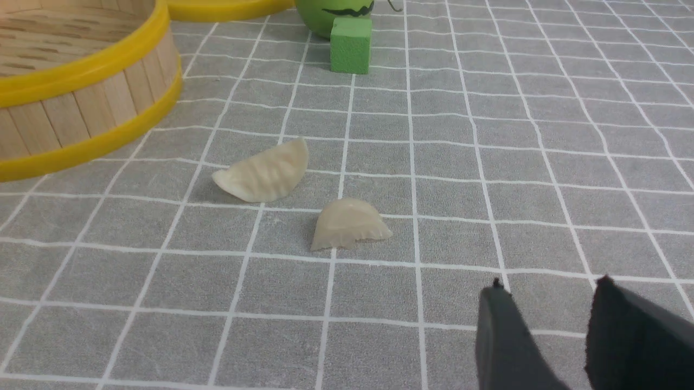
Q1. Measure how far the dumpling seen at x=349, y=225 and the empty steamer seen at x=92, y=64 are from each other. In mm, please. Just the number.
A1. 189

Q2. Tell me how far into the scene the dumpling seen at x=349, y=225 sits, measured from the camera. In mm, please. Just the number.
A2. 302

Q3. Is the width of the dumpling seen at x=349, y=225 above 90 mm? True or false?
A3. false

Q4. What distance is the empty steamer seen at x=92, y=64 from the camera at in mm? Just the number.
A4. 308

